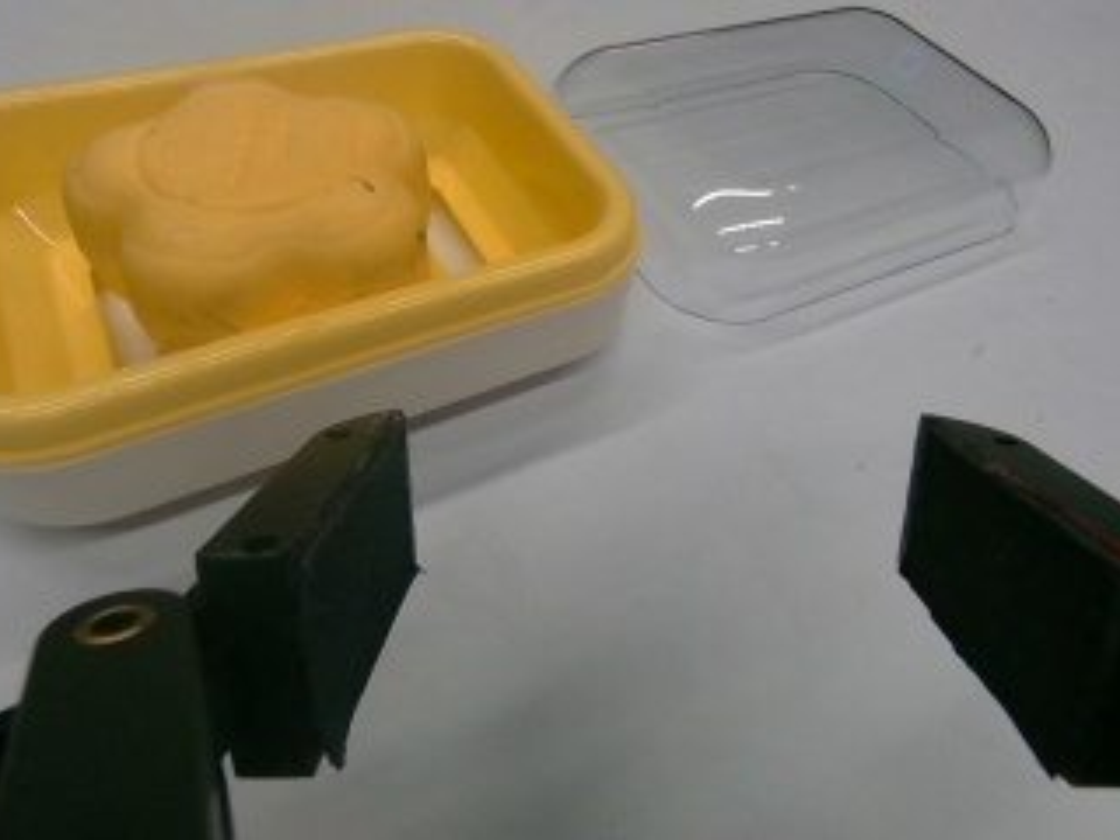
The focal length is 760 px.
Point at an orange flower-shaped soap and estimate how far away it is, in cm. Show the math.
Position in the image: (246, 201)
Opposite edges: (81, 249), (421, 151)
Size in the image = √((421 - 81)² + (249 - 151)²) = 354 px
Real size ≈ 6.3 cm
Depth = focal length · real size / size in the image = 760 · 6.3 / 354 = 13.5 cm
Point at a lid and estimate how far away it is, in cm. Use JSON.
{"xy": [824, 155], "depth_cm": 23.7}
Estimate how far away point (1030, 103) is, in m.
0.273
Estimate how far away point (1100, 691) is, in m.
0.067
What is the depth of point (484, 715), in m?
0.125
